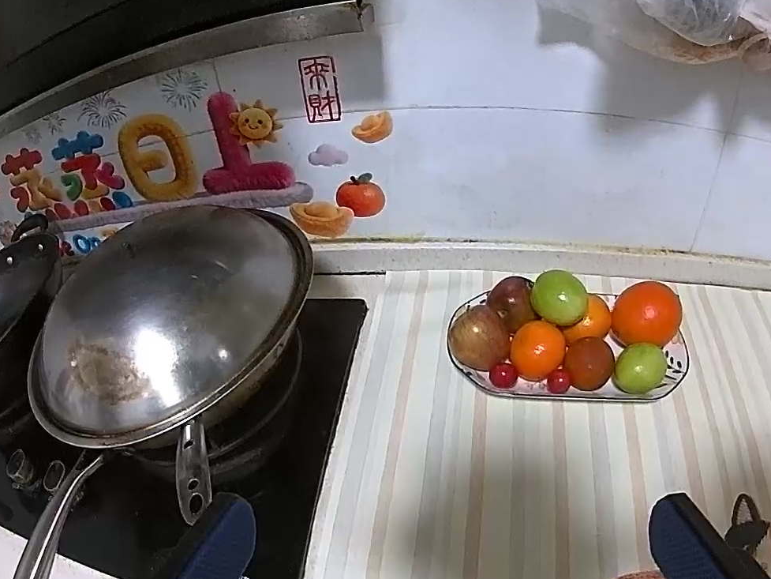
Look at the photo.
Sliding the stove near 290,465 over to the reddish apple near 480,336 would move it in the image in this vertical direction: up.
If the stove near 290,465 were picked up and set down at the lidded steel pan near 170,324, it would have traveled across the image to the left.
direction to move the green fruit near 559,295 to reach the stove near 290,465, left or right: left
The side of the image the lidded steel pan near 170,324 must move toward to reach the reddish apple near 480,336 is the right.
